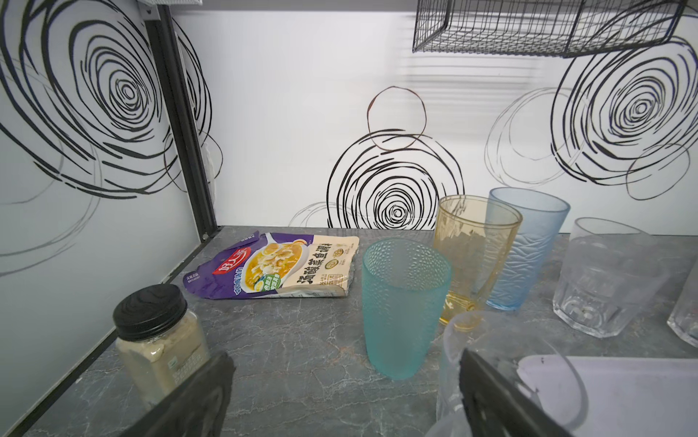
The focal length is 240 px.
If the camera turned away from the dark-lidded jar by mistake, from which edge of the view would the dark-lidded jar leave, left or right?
Left

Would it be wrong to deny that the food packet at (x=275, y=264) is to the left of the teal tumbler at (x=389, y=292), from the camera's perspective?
Yes

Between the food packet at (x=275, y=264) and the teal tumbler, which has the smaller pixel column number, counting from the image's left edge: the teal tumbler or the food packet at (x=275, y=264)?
The food packet

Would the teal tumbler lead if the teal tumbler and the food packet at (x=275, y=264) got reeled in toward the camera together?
Yes

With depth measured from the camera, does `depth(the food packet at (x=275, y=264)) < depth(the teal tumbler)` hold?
No

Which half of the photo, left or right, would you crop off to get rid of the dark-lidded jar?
Left

